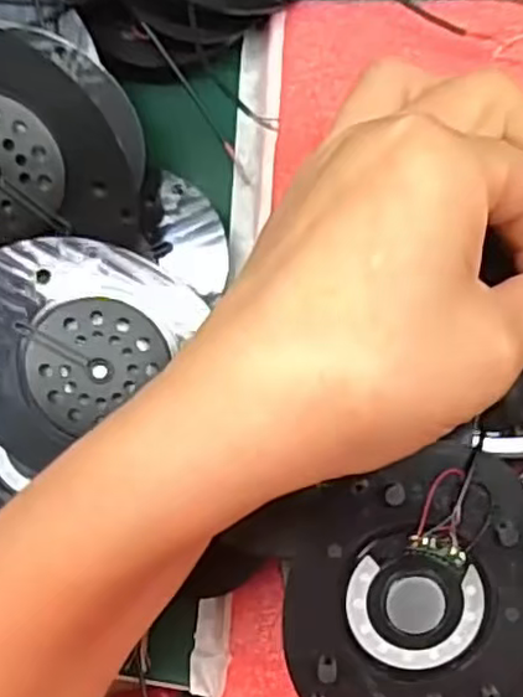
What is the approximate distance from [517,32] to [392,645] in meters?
0.194

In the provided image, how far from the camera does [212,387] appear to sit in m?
0.165

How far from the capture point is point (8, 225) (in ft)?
0.817

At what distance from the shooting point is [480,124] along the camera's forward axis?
210 millimetres

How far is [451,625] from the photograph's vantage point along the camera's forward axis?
19.8 cm

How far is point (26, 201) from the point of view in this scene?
24.8 cm

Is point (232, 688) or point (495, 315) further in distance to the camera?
point (232, 688)

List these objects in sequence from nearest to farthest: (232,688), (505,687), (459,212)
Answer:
1. (459,212)
2. (505,687)
3. (232,688)

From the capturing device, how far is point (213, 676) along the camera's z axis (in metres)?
0.242

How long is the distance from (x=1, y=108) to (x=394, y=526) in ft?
0.536

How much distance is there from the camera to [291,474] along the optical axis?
16.6 centimetres

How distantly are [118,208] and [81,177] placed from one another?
14 mm

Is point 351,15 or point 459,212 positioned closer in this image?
point 459,212

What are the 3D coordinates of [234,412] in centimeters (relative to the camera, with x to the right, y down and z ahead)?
(-0.5, 1.4, 16.2)

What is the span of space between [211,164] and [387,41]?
2.72 inches

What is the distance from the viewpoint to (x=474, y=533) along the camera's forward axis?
201 millimetres

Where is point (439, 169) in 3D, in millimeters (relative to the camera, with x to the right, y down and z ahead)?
(37, -35, 171)

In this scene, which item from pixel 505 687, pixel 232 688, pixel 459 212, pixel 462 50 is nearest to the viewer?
pixel 459 212

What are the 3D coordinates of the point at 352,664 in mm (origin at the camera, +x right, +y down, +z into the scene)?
(26, 88, 202)

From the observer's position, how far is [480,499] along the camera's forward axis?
0.662 ft

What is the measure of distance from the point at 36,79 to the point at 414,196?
0.128m

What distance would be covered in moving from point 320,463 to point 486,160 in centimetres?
7.6
